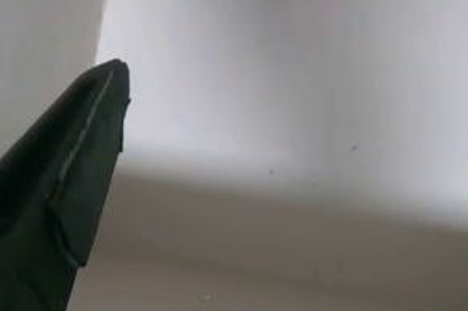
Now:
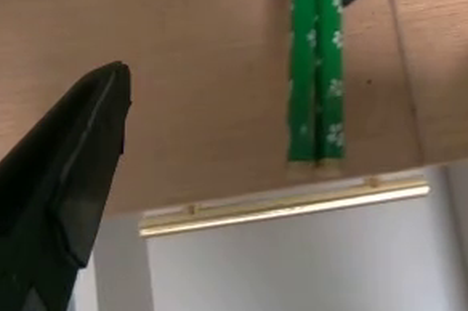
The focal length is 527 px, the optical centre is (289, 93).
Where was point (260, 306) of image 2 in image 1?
[232, 23]
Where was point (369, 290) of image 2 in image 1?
[382, 48]
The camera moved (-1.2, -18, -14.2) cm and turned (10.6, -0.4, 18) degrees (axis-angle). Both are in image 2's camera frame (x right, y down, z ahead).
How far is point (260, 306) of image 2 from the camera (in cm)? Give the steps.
Match in image 1: (232, 23)
Lens distortion: small
Corrected for the turn = (232, 23) rotated by (-10.6, 0.4, -18) degrees = (232, 140)
Parallax in y = 140 - 306 = -166 px
Pixels from centre = 140 - 93 = 47 px
Depth = (focal length * move down - pixels from centre * move ahead) / parallax = (527 * (-18) - 47 * (-14.2)) / (-166) = (-9486 - (-667.4)) / (-166) = -8818.6 / (-166) = 53.1 cm
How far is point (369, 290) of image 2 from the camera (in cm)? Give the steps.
Match in image 1: (382, 48)
Lens distortion: small
Corrected for the turn = (382, 48) rotated by (-10.6, 0.4, -18) degrees = (382, 117)
Parallax in y = 117 - 290 = -173 px
Pixels from centre = 117 - 93 = 24 px
Depth = (focal length * move down - pixels from centre * move ahead) / parallax = (527 * (-18) - 24 * (-14.2)) / (-173) = (-9486 - (-340.8)) / (-173) = -9145.2 / (-173) = 52.9 cm
